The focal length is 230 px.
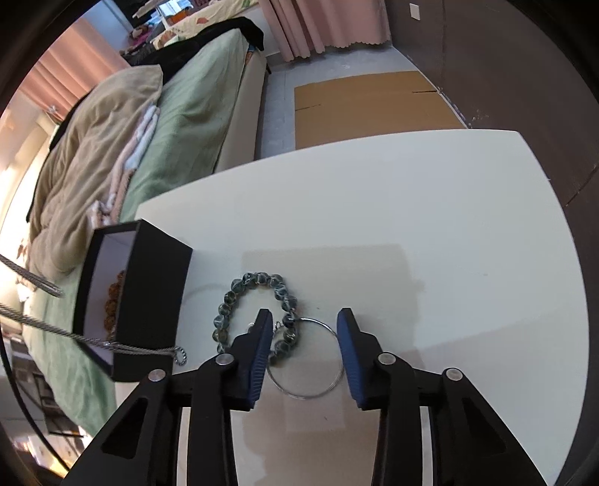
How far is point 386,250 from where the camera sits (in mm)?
133

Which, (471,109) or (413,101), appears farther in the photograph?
(413,101)

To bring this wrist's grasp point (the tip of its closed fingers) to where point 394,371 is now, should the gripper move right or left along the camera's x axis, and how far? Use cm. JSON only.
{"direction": "right", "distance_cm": 3.0}

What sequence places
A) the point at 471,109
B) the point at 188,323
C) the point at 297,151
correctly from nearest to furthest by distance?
the point at 188,323
the point at 297,151
the point at 471,109

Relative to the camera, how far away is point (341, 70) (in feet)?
3.005

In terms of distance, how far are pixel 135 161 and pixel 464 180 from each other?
0.447m

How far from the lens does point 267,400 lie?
0.404 ft

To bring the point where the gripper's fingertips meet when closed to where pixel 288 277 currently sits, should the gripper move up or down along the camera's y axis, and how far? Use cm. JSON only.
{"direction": "up", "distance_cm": 2.4}

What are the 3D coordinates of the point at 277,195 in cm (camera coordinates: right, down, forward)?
(-1.9, -4.7, 17.1)

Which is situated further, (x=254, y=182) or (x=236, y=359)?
(x=254, y=182)

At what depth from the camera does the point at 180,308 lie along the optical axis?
16.4cm

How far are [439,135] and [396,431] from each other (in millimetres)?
197

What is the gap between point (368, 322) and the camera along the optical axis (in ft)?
0.403

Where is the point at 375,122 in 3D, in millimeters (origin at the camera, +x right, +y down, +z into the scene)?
(270, -502, 722)

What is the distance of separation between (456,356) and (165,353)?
0.645 feet

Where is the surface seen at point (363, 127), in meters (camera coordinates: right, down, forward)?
(0.222, -0.475, 0.728)

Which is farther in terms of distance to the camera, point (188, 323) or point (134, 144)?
point (134, 144)

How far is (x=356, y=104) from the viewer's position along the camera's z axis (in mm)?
784

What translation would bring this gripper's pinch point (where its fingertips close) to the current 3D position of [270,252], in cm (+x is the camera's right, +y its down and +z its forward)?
(-2.3, -4.0, 2.7)

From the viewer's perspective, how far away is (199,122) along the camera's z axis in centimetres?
40.8

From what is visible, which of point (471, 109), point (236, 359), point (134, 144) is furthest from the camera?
point (471, 109)

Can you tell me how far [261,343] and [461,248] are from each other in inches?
4.91

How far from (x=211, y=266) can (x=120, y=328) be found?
0.084 meters

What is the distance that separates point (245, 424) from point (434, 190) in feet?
0.665

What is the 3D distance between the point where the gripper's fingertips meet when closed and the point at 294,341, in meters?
0.015

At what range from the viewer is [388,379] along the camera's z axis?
66 millimetres

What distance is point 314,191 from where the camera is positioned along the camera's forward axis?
0.532ft
